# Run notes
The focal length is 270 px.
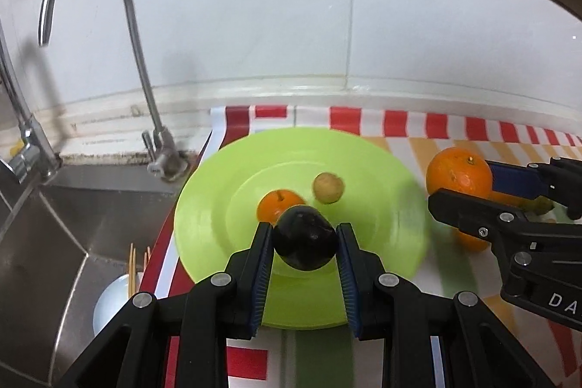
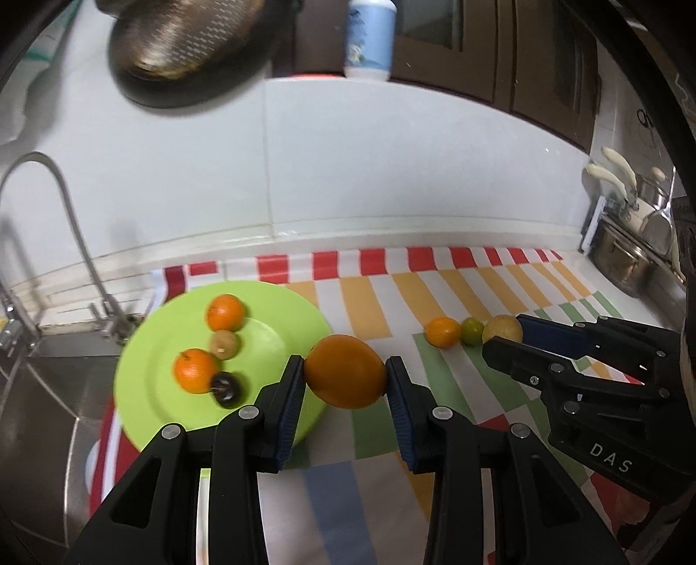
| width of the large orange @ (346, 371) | 1.4 inches |
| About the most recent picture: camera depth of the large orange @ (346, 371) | 4.2 inches |
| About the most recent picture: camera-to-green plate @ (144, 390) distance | 7.2 inches |
